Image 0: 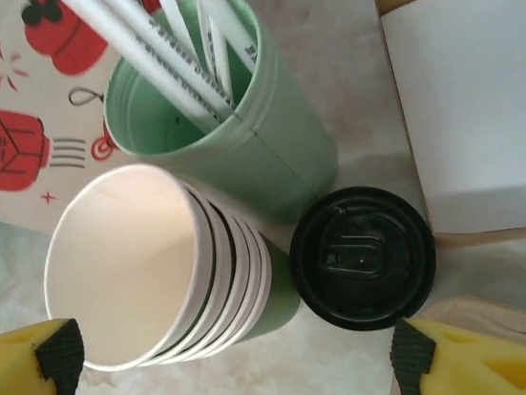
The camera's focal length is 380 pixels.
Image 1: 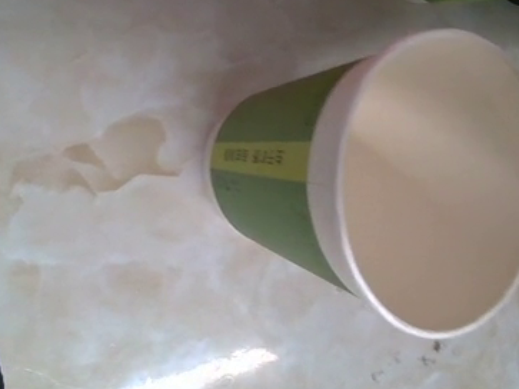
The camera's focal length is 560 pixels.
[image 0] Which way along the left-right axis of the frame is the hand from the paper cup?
right

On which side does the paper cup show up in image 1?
right

